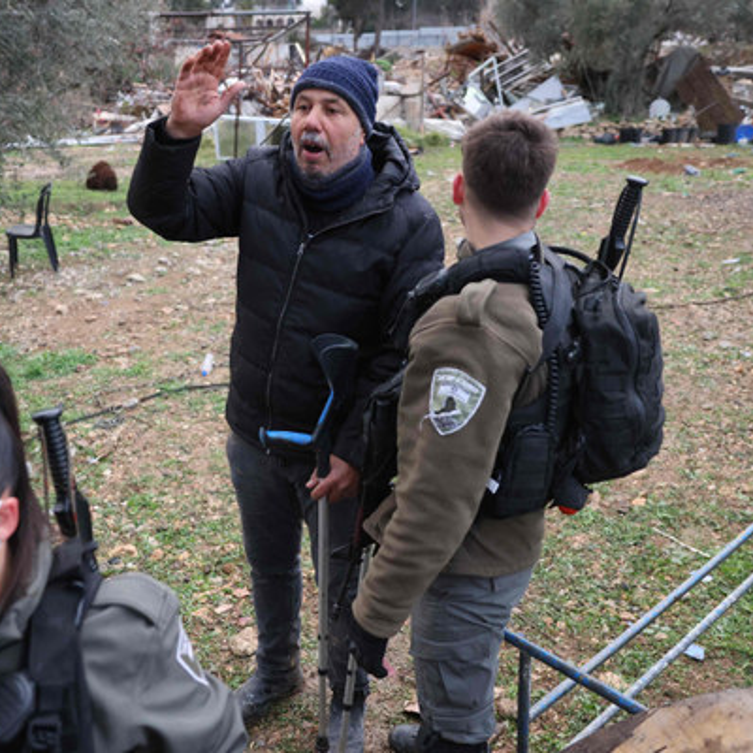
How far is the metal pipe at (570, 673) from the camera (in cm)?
192.3
